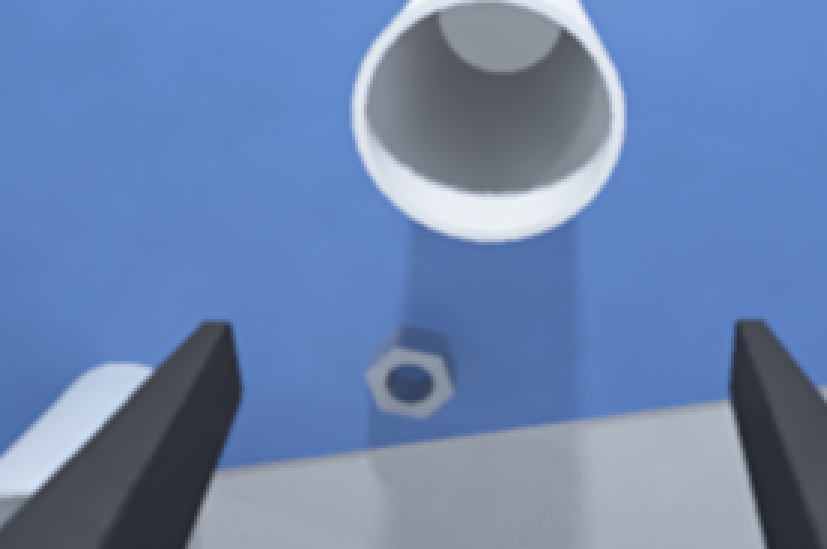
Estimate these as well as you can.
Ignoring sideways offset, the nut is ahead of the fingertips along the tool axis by 21 cm.
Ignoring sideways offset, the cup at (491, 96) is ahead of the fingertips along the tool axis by 19 cm.
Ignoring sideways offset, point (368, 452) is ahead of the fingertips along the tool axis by 21 cm.
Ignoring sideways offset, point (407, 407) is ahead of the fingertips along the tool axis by 20 cm.
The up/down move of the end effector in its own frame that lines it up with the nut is 16 cm down.
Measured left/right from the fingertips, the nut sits 4 cm left.
